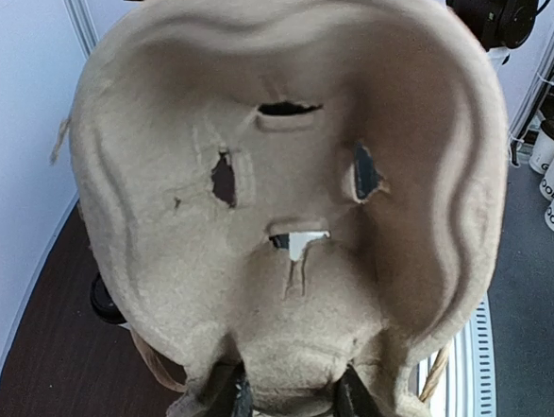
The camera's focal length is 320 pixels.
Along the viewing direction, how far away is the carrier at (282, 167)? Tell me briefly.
I'd estimate 10.6 centimeters.
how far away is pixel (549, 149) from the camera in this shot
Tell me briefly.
It's roughly 52.0 centimeters from the lens.
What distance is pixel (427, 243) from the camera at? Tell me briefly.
Around 7.4 centimeters.
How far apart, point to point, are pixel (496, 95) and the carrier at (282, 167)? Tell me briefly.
About 7.0 centimeters.
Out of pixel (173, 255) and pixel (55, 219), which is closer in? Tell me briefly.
Pixel (173, 255) is in front.
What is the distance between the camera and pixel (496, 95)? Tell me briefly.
Looks like 5.6 centimeters.
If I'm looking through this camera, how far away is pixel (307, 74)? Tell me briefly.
Roughly 7.5 centimeters.
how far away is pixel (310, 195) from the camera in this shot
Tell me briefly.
Its depth is about 10.8 centimeters.
